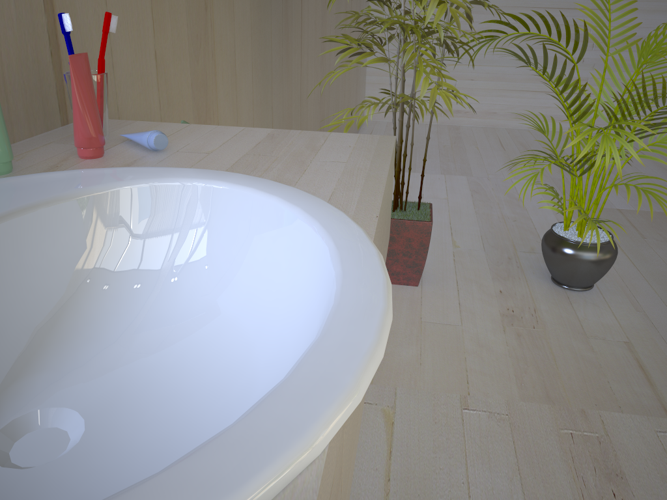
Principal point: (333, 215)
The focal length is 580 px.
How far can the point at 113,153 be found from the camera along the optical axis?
2.57 ft

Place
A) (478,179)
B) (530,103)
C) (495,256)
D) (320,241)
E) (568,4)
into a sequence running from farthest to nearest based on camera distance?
(530,103)
(568,4)
(478,179)
(495,256)
(320,241)

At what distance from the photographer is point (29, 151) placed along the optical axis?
781 millimetres

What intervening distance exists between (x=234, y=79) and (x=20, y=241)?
1.30 meters

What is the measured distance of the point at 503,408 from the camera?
1.48 meters

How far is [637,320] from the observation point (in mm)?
1915

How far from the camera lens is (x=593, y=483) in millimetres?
1261

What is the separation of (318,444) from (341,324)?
4.0 inches

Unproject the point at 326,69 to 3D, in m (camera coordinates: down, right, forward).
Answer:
(-0.88, -0.04, 3.46)

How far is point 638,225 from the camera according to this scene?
348cm

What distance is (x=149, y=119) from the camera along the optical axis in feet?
4.03

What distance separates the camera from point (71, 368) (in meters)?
0.56

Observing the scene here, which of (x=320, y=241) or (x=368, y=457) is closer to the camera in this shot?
(x=320, y=241)

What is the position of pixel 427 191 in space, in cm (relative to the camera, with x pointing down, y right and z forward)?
(-13, 51, 315)

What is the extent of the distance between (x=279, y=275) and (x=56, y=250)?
0.23m

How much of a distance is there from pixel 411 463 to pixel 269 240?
3.03 ft

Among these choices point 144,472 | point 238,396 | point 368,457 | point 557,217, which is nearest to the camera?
point 144,472

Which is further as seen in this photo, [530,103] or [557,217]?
[530,103]

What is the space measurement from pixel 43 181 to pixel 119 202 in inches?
3.3

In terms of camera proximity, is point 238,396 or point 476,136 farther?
point 476,136

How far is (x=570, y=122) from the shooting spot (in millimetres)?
1944

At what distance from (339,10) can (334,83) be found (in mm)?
482

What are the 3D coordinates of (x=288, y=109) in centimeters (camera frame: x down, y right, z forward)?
(-47, -20, 254)
